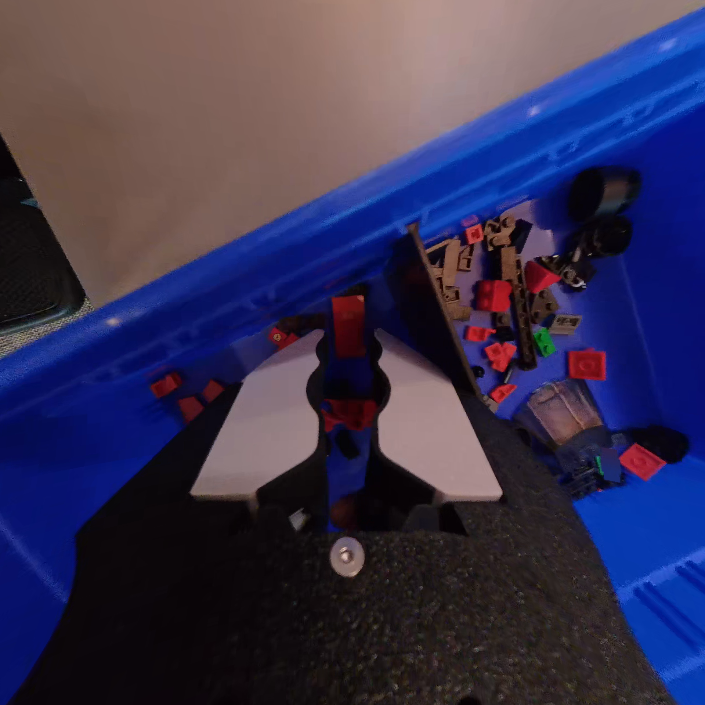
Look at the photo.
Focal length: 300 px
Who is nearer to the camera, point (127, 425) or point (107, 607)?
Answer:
point (107, 607)
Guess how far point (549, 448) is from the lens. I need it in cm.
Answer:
about 16.9 centimetres
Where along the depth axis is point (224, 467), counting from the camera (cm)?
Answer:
about 6.8 centimetres
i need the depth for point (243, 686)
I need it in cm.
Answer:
about 3.8 centimetres
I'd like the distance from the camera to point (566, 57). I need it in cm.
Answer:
about 14.7 centimetres
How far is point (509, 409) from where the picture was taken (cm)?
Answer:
about 17.5 centimetres
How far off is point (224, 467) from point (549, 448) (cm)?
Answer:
about 17.6 centimetres
